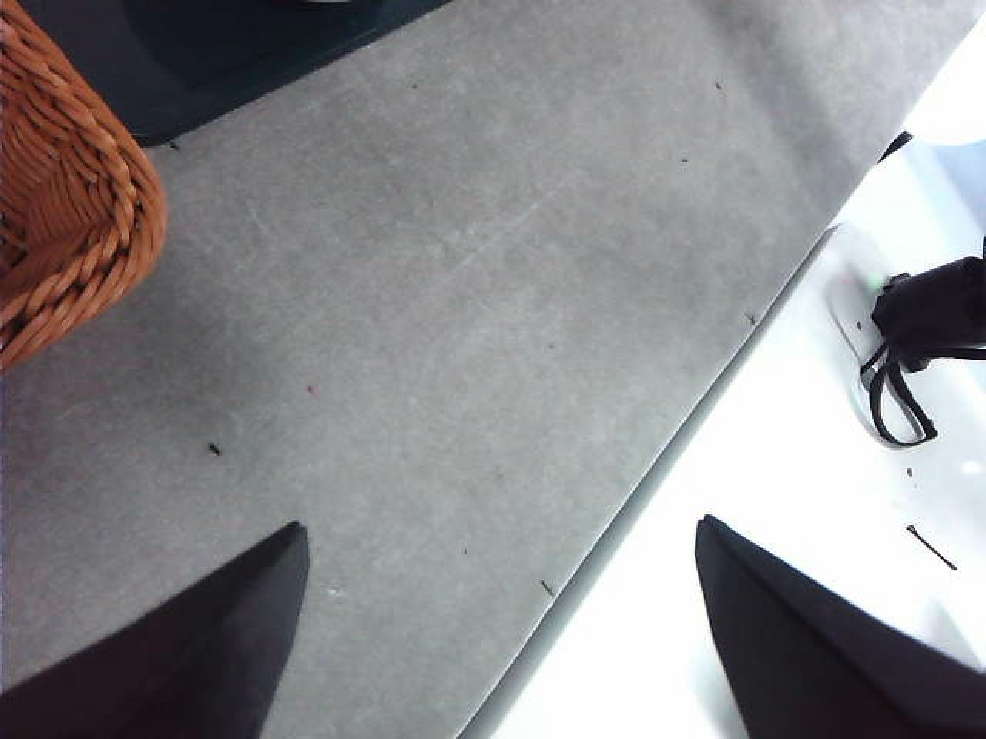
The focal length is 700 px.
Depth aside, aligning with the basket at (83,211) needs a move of 13.1 cm to the left and 4.1 cm up.
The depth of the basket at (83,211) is 21.7 cm.
